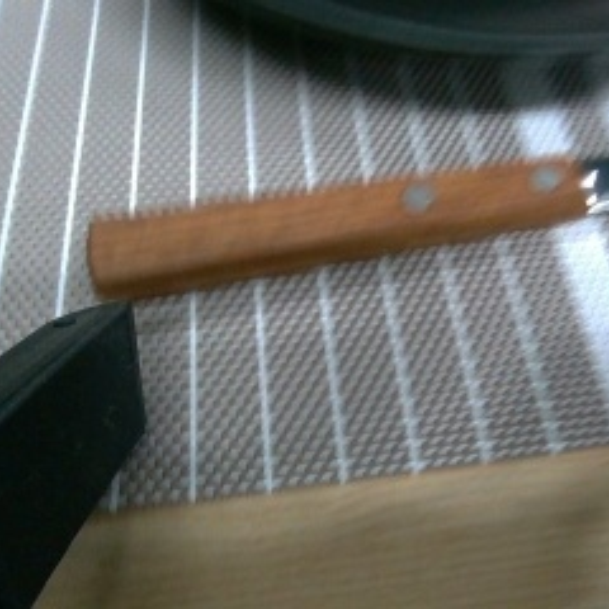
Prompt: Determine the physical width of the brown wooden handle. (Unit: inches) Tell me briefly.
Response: That'd be about 0.5 in.

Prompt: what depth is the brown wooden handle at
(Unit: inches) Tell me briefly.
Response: Roughly 3.9 in from the viewpoint.

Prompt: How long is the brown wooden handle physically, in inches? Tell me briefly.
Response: My estimate is 3.7 in.

